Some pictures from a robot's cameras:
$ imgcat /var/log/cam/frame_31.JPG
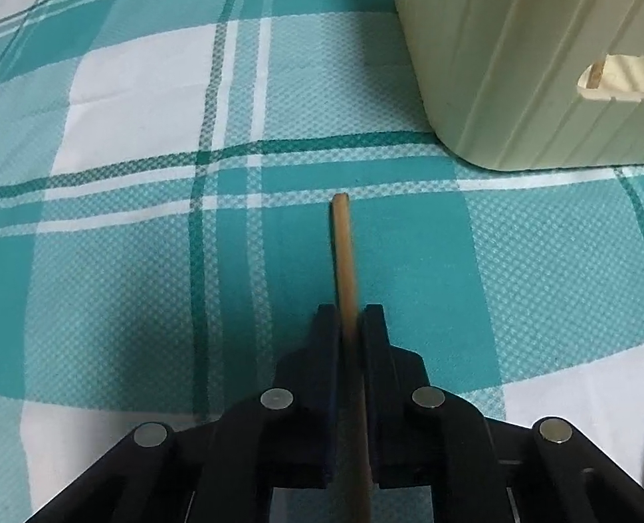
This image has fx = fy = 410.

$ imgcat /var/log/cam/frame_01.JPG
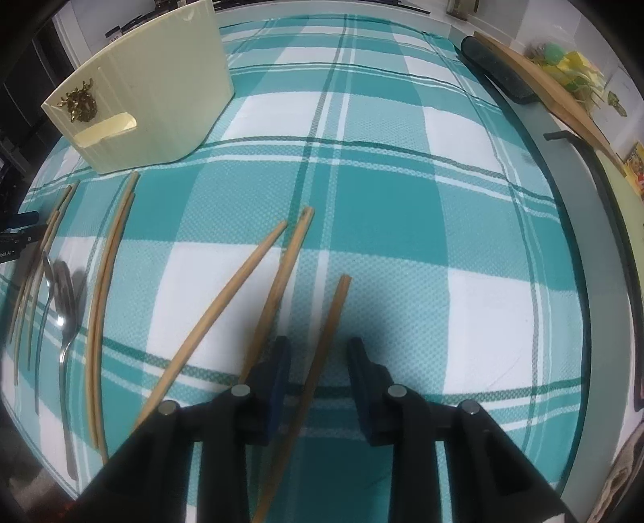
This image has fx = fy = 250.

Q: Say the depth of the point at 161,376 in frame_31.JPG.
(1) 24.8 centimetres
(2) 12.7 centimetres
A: (2) 12.7 centimetres
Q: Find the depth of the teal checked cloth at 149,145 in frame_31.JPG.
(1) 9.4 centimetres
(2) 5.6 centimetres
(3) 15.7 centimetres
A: (3) 15.7 centimetres
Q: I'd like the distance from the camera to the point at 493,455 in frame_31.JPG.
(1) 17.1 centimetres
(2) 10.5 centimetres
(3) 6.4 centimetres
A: (3) 6.4 centimetres
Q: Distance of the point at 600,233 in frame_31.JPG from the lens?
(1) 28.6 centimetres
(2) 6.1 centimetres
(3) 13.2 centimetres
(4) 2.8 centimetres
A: (3) 13.2 centimetres
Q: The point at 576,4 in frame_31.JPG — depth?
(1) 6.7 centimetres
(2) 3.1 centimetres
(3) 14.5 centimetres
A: (1) 6.7 centimetres
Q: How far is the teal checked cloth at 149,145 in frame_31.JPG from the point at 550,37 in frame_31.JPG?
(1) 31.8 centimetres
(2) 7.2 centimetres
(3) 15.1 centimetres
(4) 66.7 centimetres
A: (3) 15.1 centimetres
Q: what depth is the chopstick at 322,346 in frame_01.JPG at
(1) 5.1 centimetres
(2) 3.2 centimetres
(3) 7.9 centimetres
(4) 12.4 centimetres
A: (4) 12.4 centimetres
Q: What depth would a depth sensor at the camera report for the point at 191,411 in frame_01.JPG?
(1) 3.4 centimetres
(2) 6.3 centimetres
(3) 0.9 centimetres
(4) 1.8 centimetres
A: (2) 6.3 centimetres
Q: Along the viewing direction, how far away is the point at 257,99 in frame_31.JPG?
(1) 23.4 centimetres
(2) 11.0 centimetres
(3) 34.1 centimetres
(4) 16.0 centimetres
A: (4) 16.0 centimetres
